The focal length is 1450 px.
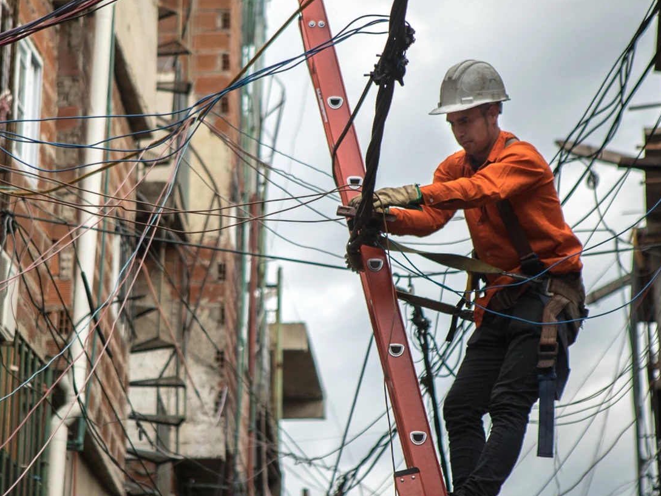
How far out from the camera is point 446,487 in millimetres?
6286

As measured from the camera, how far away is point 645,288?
7.60 m

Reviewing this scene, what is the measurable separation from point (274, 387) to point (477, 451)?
18362 millimetres

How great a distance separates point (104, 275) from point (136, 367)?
18.5ft

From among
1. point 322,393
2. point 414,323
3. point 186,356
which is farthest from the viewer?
point 322,393

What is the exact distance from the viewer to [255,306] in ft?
76.6

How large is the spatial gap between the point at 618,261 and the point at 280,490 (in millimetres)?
17580

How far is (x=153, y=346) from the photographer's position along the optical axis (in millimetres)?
17609

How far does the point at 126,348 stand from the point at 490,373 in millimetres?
8771

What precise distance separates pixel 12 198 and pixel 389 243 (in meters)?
4.65

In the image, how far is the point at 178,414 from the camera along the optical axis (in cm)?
1702

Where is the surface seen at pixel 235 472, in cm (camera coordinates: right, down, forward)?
(-124, 292, 1888)

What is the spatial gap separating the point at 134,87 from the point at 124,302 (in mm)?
8247

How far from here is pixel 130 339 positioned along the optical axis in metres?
16.8

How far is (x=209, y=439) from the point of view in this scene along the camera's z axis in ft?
61.7

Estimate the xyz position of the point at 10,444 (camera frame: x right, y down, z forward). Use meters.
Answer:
(-2.48, 1.53, 11.12)

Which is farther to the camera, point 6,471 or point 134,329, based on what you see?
point 134,329

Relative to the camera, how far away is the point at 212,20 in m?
22.2

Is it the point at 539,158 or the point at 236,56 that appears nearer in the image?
the point at 539,158

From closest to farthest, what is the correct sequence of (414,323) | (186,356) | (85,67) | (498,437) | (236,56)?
(498,437) → (414,323) → (85,67) → (186,356) → (236,56)

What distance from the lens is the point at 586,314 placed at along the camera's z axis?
680cm

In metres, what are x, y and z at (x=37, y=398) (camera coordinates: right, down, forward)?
(-2.36, 1.21, 11.58)

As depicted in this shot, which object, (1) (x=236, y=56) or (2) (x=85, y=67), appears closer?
(2) (x=85, y=67)
